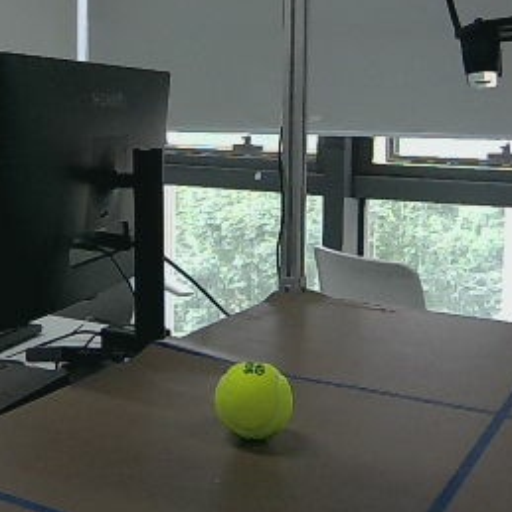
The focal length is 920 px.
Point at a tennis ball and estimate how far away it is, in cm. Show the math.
Pixel: (256, 392)
Endpoints: (214, 401), (291, 401)
Size in the image = 291 - 214 = 77 px
Real size ≈ 6.7 cm
Distance = focal length * real size / size in the image = 920 * 6.7 / 77 = 80.1 cm
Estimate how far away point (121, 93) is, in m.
1.30
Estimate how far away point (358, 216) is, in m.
2.86
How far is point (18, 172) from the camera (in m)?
1.04
